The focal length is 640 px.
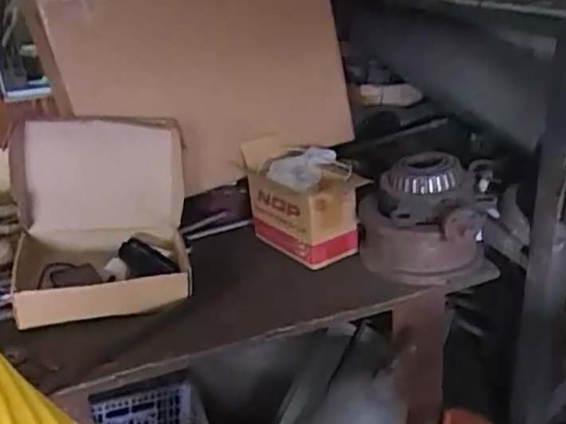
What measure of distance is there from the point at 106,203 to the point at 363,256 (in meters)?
0.471

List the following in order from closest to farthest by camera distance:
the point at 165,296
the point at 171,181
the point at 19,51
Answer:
the point at 165,296 < the point at 171,181 < the point at 19,51

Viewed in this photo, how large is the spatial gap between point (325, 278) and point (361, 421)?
26.9 cm

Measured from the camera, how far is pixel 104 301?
1.048m

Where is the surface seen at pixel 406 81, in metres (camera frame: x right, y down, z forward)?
(0.354, -0.373, 1.821)

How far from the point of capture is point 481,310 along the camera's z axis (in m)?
1.460

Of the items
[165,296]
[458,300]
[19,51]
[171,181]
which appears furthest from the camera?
[19,51]

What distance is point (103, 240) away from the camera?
117.7 centimetres

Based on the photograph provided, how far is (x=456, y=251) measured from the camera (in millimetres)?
1058

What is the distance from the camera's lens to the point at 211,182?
1280 mm

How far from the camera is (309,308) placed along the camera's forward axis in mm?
1007

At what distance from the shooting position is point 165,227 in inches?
47.34

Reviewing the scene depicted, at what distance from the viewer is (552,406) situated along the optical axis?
3.795 feet

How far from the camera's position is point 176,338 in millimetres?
1000

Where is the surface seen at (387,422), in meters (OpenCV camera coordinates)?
(0.187, 0.378, 1.134)

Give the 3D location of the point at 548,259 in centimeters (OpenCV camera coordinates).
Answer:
(44.2, 8.0, 104.5)

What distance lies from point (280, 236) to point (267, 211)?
5.6 centimetres

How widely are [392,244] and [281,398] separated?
0.656 metres

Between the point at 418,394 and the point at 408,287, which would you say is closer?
the point at 408,287

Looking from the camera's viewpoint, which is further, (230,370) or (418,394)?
(230,370)

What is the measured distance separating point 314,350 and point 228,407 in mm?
292

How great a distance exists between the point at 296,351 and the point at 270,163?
19.72 inches

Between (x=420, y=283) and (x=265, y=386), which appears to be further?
(x=265, y=386)
